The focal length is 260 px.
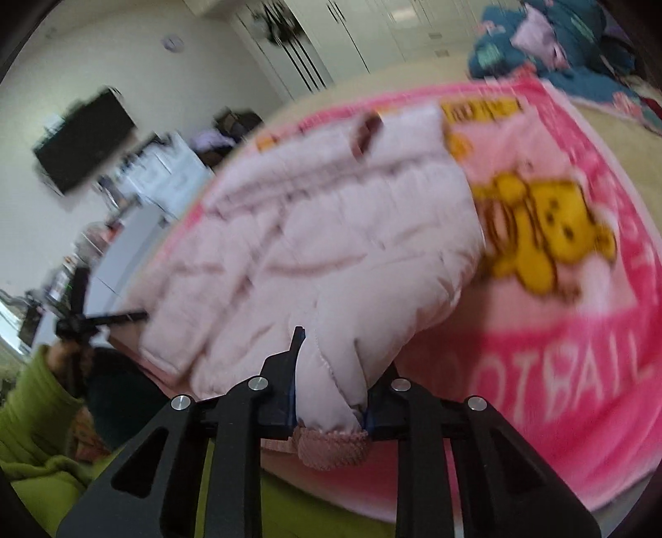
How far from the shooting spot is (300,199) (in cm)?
41.2

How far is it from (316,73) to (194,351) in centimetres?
355.9

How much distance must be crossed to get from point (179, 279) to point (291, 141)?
358mm

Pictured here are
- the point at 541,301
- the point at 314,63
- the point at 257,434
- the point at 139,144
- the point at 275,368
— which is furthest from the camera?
the point at 314,63

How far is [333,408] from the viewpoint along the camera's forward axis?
0.238ft

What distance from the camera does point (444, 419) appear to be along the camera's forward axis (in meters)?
0.06

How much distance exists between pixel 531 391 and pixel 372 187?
0.30m

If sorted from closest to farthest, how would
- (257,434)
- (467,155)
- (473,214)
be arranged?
(257,434), (473,214), (467,155)

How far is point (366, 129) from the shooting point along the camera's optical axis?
380 mm

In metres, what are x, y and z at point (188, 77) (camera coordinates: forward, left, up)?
(1.714, 1.432, 1.936)

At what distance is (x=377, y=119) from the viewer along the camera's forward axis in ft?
1.29

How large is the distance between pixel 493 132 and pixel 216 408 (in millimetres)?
522

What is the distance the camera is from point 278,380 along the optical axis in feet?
0.27

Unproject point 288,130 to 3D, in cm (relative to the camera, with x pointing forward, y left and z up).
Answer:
(78.5, 14.8, 48.2)

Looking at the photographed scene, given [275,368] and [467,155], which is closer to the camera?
[275,368]

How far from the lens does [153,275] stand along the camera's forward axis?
17.42 inches

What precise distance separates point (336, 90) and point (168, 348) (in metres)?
1.48

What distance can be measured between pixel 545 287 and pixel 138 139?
7.811 feet

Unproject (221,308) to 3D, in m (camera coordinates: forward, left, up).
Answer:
(0.308, 0.143, -0.051)

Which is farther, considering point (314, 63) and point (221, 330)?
point (314, 63)

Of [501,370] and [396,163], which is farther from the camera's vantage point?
[396,163]

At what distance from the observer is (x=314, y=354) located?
0.283 ft

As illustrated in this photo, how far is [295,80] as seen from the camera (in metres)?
2.76
